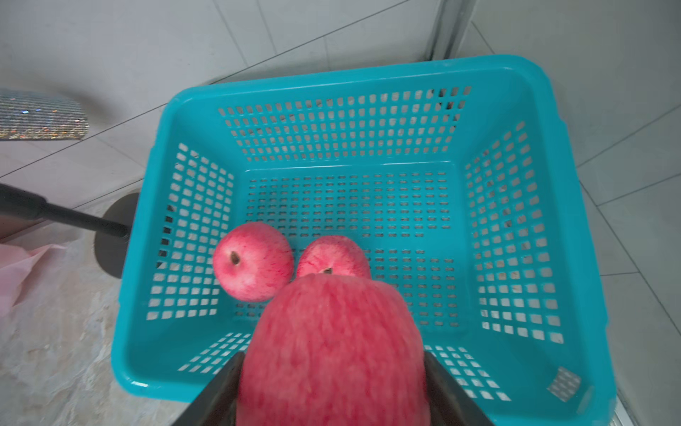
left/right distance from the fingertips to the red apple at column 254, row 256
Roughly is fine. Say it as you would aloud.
Seventy-five millimetres left
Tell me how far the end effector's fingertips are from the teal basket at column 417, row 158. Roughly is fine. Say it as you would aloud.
Two hundred sixty millimetres
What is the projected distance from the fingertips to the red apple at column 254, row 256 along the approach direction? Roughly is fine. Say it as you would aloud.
One hundred twenty-six millimetres
